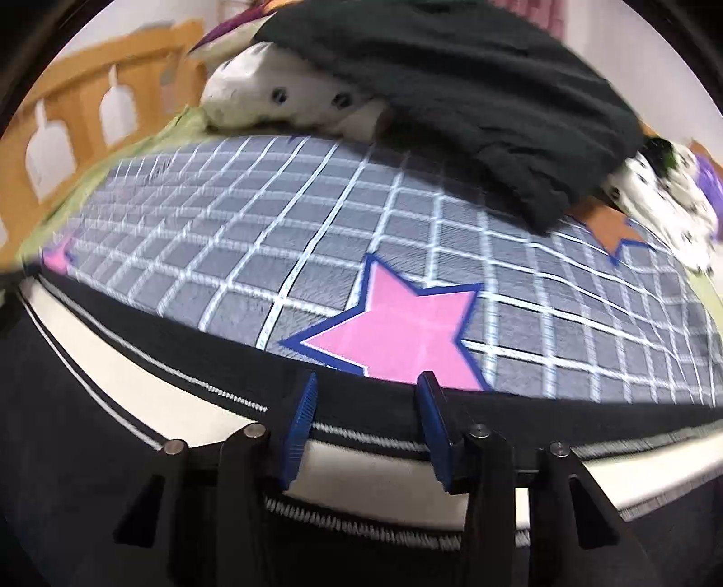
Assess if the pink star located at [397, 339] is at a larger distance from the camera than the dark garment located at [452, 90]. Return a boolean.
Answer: False
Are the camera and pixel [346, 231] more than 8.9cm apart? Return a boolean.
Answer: True
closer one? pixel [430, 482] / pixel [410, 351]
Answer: Pixel [430, 482].
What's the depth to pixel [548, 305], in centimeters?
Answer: ~16.9cm.
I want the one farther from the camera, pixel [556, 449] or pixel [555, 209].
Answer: Pixel [555, 209].
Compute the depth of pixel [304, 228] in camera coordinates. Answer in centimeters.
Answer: ~20.7cm.
